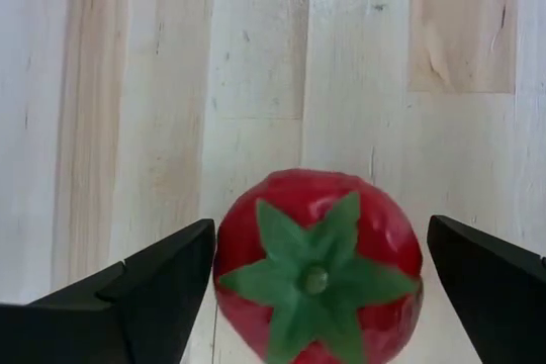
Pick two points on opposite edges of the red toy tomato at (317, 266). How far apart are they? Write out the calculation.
Physical size ≈ 5.8 cm
Edges: (214, 266), (421, 266)
Size in the image = 421 - 214 = 207 px
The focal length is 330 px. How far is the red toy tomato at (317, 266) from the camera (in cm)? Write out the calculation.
Distance from the camera = focal length · physical size / size in the image = 330 · 5.8 / 207 = 9.2 cm
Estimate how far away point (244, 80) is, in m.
0.150
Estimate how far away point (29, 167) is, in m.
0.164
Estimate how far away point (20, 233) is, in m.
0.163
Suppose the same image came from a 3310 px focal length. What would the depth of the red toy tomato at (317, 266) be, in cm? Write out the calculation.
Distance from the camera = focal length · physical size / size in the image = 3310 · 5.8 / 207 = 92.7 cm
